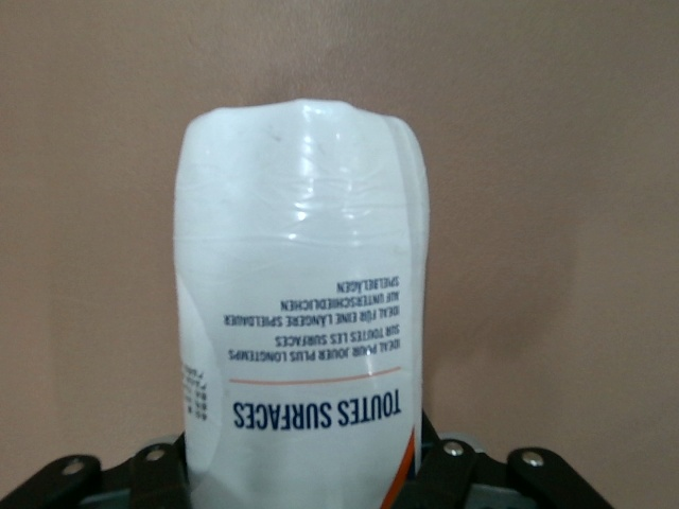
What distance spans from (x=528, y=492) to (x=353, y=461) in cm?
4.2

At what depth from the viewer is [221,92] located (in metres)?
0.165

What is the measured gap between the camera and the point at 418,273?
0.106 metres

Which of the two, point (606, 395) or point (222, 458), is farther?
point (606, 395)

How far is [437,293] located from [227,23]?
137 millimetres

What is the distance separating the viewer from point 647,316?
16.5 centimetres

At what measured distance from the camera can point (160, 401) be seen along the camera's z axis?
18.3 cm

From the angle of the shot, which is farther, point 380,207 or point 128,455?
point 128,455

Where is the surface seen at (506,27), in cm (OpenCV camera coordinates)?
(6.3, -8.8, 15.5)

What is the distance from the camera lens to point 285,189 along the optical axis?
9.2 centimetres

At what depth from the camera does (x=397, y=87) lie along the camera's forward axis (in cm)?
16.1

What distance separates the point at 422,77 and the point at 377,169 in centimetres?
8.3

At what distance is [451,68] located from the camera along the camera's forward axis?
15.9 cm

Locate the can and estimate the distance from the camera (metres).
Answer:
(303, 287), 0.091 metres

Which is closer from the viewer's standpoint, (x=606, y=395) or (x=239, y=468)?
(x=239, y=468)

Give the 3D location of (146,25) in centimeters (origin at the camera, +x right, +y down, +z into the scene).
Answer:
(-7.9, -9.3, 16.4)

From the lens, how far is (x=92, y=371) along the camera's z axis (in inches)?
7.22
